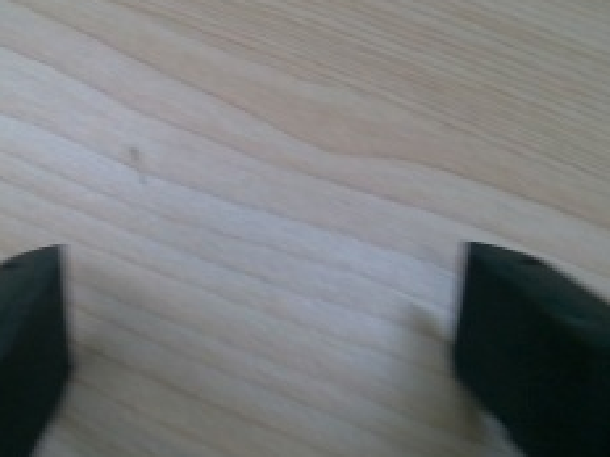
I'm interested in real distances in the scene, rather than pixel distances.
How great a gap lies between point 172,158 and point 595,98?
10.0cm

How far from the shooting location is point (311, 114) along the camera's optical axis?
0.438 ft

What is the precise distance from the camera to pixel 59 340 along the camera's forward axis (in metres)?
0.08

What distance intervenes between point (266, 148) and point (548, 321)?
72mm

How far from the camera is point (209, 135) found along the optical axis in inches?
5.01

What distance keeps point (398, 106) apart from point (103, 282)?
7.8 centimetres

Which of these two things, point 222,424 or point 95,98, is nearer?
point 222,424

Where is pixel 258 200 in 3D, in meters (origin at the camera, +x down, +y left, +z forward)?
(-0.006, 0.010, 0.121)

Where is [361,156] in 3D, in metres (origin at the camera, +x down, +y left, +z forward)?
(-0.016, -0.012, 0.130)

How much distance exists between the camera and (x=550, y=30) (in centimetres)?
15.5

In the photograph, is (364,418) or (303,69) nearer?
(364,418)

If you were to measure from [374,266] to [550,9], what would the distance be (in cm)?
8.9

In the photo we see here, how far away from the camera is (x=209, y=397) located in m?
0.10

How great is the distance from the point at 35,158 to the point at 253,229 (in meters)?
0.05

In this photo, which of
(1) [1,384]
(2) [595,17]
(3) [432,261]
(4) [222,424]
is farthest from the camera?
(2) [595,17]

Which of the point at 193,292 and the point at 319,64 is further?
the point at 319,64

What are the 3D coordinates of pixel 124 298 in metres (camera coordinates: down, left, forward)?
(0.014, 0.035, 0.108)

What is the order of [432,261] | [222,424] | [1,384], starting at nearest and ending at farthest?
[1,384], [222,424], [432,261]

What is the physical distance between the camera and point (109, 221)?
0.11 meters

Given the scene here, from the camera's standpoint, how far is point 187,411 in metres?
0.10

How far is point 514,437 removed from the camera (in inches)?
3.19

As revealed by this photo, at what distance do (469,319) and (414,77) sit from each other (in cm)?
7.2

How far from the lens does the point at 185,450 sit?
97 mm
